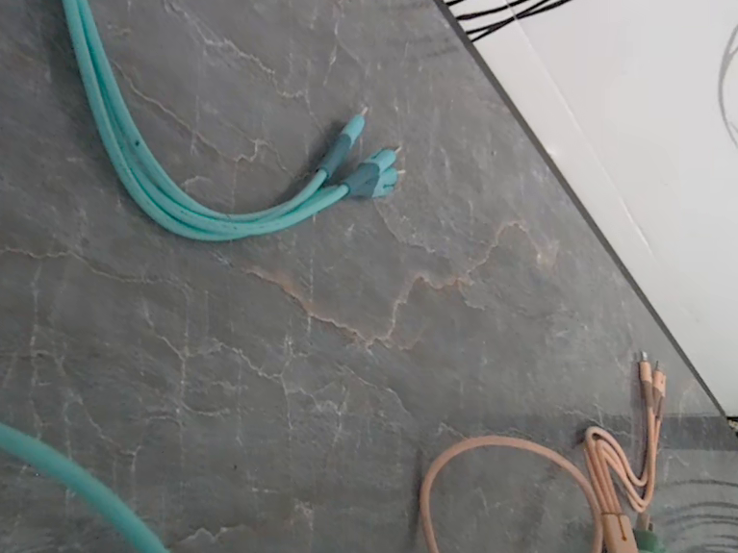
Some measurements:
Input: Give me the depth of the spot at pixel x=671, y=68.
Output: ~42.2 cm.
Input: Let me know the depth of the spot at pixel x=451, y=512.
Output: ~28.6 cm.
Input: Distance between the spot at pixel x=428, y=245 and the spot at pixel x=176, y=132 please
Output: ~14.0 cm.
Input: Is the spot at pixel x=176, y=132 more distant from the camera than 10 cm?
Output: Yes.
